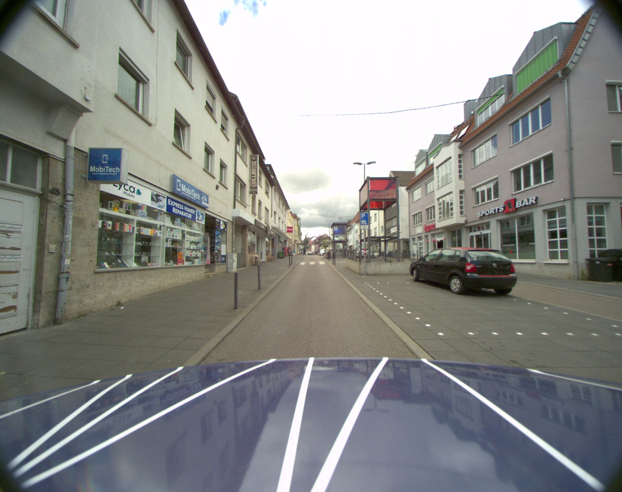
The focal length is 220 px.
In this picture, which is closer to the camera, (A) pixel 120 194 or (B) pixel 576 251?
(A) pixel 120 194

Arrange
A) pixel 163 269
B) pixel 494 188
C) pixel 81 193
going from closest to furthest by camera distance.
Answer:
1. pixel 81 193
2. pixel 163 269
3. pixel 494 188

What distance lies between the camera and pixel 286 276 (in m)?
12.6

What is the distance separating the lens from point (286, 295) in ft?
25.8

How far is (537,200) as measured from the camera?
1199cm

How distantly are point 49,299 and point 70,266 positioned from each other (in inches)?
25.5

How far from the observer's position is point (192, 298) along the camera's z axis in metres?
6.88

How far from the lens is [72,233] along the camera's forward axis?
4.27 metres

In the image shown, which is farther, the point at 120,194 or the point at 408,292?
the point at 408,292

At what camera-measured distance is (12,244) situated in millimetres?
3517

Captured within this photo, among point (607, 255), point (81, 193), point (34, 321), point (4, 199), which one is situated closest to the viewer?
point (4, 199)

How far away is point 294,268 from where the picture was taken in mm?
17500

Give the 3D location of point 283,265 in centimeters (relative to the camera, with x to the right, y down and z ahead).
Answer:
(-248, 150, 1884)

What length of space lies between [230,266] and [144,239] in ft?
19.5

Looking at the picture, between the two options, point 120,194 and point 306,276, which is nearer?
point 120,194

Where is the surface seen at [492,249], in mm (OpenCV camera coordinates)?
(12547, 68, 15194)

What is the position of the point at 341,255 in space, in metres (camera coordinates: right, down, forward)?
(4.82, 1.15, 35.59)

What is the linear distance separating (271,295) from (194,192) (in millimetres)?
5005

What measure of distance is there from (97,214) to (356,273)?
10.7m

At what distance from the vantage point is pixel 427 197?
23698 mm

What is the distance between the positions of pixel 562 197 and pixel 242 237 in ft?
59.5

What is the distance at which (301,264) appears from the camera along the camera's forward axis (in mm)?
20956

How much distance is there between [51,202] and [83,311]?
218 cm
